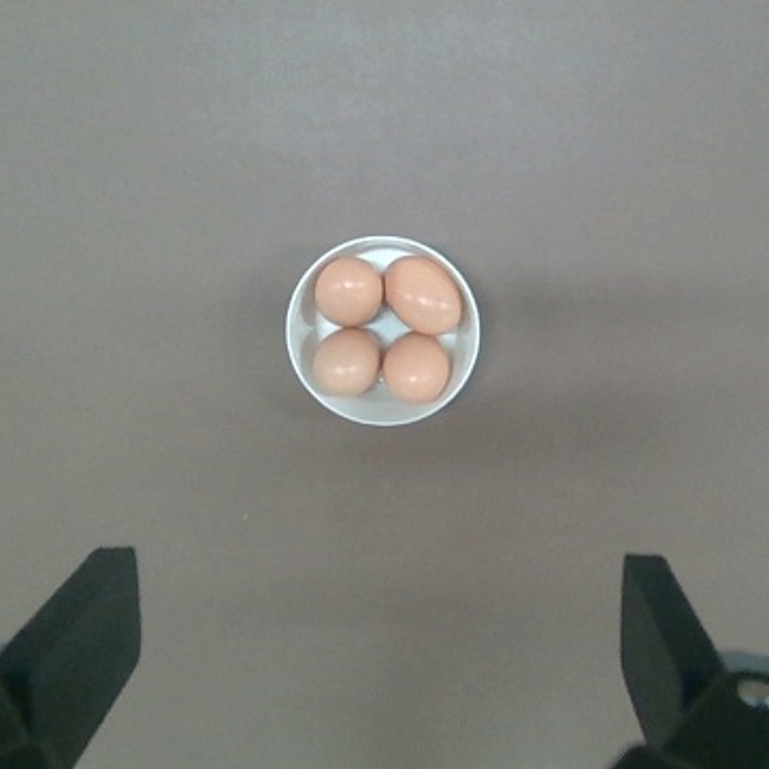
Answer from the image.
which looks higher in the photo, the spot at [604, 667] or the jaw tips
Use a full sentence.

The jaw tips are higher in the photo.

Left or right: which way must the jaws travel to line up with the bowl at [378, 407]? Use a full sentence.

In this image, the bowl at [378, 407] sits on the gripper's left.

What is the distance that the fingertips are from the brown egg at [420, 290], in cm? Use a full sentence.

The brown egg at [420, 290] is located 34.7 centimeters from the end effector's fingertips.

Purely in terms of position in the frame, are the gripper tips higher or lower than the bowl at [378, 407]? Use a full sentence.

The gripper tips are lower in the frame.

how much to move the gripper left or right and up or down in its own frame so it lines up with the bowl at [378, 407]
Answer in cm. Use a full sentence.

Move the gripper 2.6 centimeters to the left and 6.6 centimeters down.

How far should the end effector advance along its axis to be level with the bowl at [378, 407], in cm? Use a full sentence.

Along the tool axis, the bowl at [378, 407] sits beyond the tool tip by 35.3 centimeters.

